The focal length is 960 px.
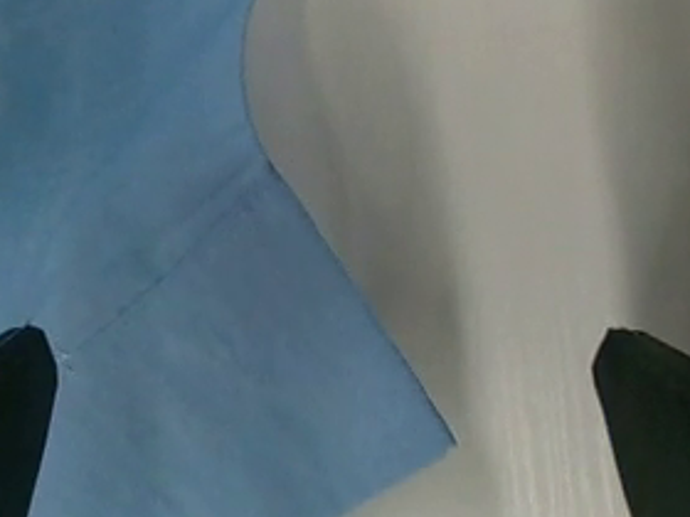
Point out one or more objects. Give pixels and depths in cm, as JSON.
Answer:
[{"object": "cuff", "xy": [252, 417], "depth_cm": 18.6}]

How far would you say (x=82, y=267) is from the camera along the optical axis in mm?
194

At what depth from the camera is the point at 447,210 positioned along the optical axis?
8.96 inches

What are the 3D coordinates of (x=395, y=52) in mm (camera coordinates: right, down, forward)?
(12, -49, 229)

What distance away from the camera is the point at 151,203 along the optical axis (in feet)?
0.62

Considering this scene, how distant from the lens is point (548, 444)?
0.741 feet

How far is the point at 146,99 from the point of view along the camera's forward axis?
0.19 m

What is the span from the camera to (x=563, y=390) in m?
0.23

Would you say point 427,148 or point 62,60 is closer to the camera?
point 62,60

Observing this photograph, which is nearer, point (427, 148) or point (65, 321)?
point (65, 321)

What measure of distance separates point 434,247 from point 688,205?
0.07 metres

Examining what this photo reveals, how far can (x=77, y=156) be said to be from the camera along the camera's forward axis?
19.4 cm

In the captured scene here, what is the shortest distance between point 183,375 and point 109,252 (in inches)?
1.14

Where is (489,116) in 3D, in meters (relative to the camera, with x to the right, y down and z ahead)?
(0.035, -0.034, 0.231)

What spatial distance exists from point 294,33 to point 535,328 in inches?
3.56

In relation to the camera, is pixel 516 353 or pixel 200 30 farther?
pixel 516 353

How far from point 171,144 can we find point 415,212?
0.06 m

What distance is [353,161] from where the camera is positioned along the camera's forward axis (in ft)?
0.74
